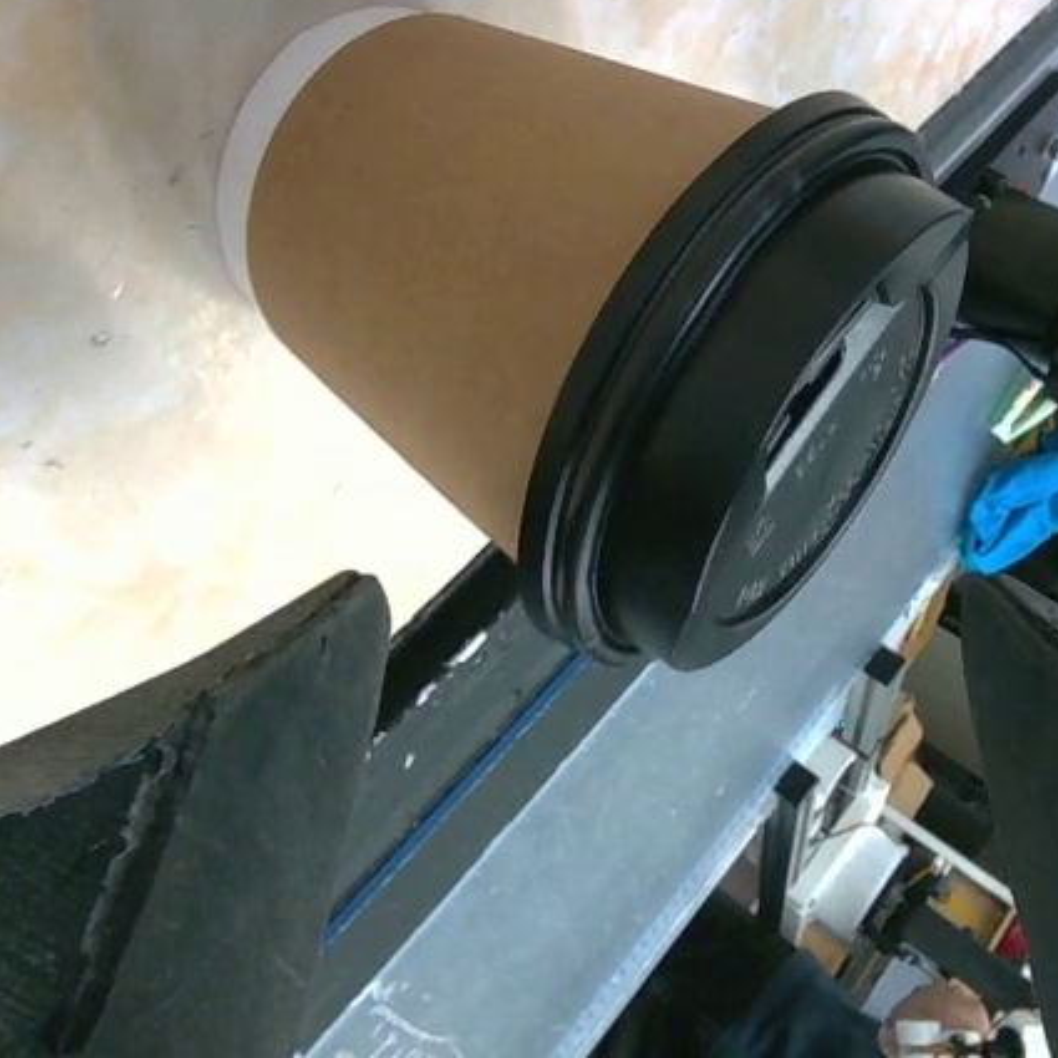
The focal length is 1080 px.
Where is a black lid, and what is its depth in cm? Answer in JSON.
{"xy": [750, 372], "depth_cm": 12.4}
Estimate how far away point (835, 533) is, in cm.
18.7
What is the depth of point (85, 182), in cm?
15.4
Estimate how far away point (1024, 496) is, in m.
0.861
